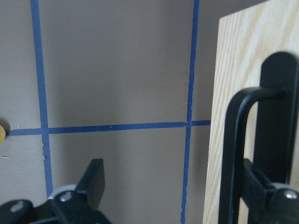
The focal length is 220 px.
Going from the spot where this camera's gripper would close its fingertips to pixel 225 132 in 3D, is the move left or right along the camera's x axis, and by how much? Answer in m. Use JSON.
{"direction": "right", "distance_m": 0.034}

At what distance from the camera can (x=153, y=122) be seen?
1.239 ft

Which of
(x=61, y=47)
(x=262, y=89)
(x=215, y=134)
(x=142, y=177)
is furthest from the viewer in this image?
(x=142, y=177)

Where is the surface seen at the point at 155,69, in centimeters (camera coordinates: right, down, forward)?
(0.3, -6.9, 35.9)

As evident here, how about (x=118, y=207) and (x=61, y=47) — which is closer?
(x=61, y=47)

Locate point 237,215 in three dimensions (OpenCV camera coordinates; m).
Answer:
(0.052, 0.064, 0.133)

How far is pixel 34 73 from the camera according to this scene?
31.6 centimetres

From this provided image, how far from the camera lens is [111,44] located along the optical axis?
334 mm

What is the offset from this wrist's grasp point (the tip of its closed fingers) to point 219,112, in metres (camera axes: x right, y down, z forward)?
(0.049, -0.037, 0.042)

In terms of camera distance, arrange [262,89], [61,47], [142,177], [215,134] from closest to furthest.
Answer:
[262,89], [215,134], [61,47], [142,177]

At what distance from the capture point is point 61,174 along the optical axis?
1.169ft

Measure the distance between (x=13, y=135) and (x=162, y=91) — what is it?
0.24 metres

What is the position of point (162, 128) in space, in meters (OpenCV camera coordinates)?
(0.017, 0.030, 0.384)

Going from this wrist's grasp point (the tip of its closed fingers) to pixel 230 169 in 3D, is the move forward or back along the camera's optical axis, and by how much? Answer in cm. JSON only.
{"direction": "back", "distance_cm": 2.7}

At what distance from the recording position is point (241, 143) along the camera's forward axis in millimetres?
128

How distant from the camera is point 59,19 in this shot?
0.31 m

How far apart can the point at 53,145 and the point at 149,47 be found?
0.22 metres

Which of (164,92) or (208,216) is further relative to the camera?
(164,92)

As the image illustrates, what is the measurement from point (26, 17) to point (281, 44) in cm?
31.4

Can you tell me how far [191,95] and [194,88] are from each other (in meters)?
0.01

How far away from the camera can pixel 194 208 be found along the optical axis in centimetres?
43.7

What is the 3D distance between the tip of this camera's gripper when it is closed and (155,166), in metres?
0.24

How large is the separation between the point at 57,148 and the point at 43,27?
182 mm

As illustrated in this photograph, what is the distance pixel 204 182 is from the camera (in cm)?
43.0

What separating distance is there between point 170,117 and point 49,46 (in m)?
0.22

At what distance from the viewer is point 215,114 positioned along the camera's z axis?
0.677 ft

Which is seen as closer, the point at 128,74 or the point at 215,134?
the point at 215,134
